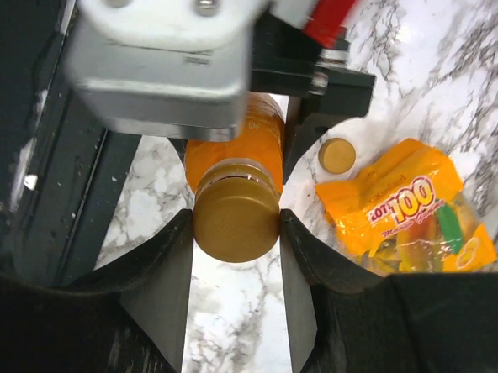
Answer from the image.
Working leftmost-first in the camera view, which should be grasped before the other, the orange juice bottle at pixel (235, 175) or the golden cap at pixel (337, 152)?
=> the orange juice bottle
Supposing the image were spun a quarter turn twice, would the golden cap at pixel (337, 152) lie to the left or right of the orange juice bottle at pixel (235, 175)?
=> left
